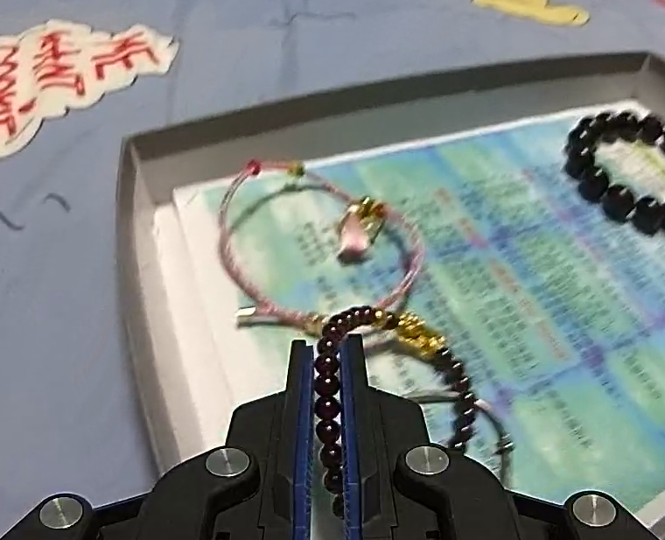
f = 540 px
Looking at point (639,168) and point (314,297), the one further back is point (639,168).
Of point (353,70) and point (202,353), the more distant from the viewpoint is point (353,70).
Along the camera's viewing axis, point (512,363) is 16.8 cm out.
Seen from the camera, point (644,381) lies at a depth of 16.2 cm.
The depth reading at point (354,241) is 19.5 cm.
